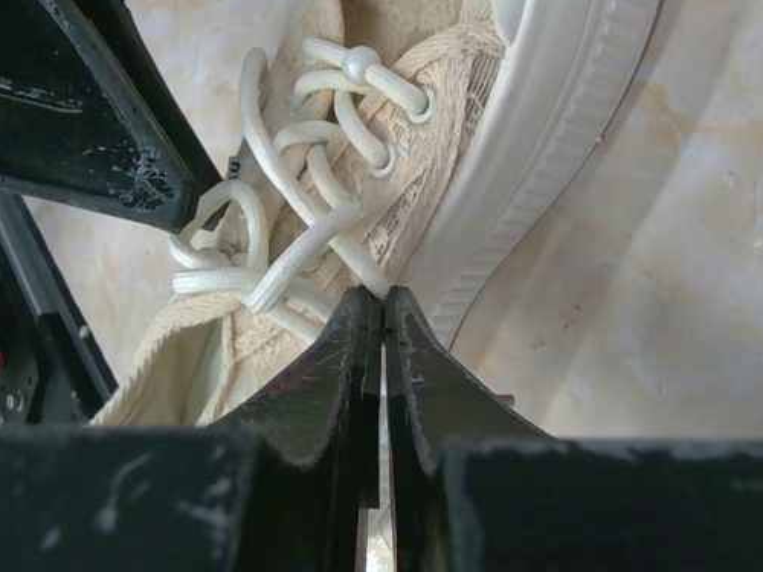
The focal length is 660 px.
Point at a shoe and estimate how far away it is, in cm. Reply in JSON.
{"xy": [429, 106], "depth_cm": 15.3}
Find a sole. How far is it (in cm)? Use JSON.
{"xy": [545, 122], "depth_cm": 15.5}
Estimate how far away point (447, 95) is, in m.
0.150
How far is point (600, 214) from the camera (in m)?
0.174
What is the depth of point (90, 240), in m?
0.405
